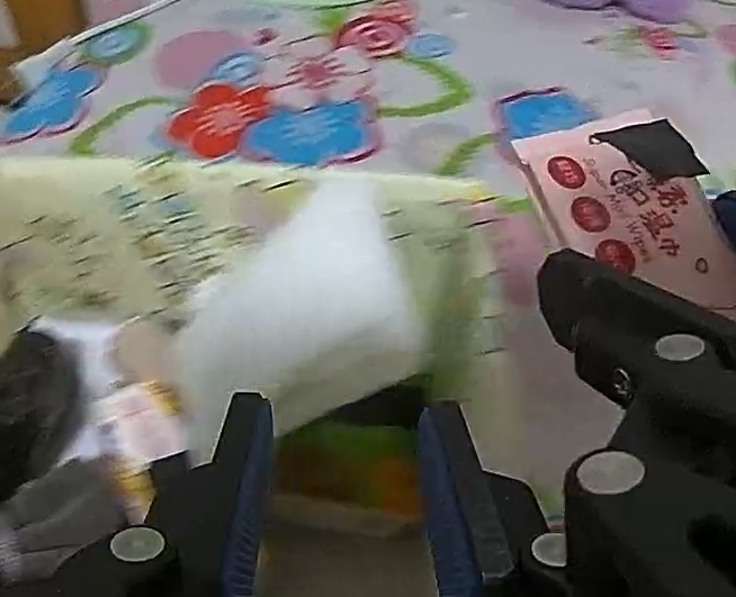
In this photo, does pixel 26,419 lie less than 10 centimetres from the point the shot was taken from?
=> no
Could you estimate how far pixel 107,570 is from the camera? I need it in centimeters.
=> 7.0 centimetres
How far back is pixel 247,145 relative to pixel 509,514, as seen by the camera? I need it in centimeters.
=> 28.4 centimetres
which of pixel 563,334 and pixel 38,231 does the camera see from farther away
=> pixel 38,231
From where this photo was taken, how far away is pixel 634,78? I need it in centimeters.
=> 42.0 centimetres
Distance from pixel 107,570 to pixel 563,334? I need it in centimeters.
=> 9.4 centimetres
